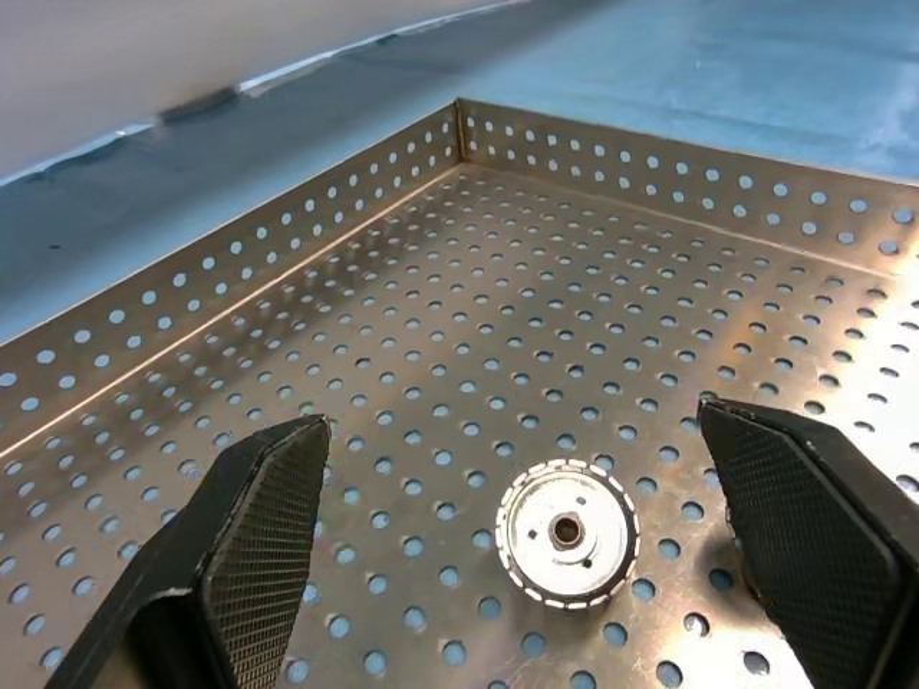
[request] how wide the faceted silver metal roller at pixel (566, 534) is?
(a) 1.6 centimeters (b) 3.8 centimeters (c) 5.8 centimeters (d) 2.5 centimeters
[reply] (b) 3.8 centimeters
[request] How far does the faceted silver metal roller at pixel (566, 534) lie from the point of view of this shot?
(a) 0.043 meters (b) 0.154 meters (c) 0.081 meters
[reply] (b) 0.154 meters
